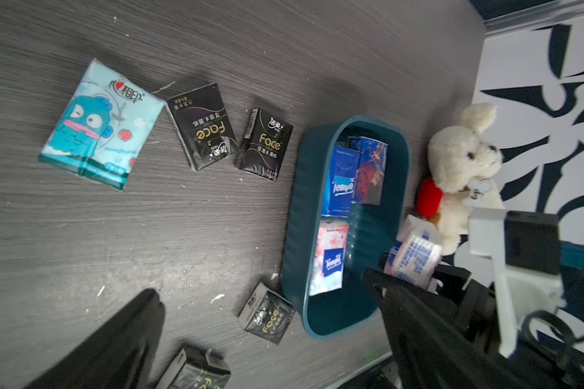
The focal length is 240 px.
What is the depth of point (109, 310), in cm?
21.0
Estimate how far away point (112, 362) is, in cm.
7.4
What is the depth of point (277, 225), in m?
0.30
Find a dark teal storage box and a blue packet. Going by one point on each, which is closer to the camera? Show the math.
Dark teal storage box: pixel (332, 311), depth ≈ 31.1 cm
Blue packet: pixel (106, 121), depth ≈ 16.8 cm
Comparison: 16.8 < 31.1
Closer: blue packet
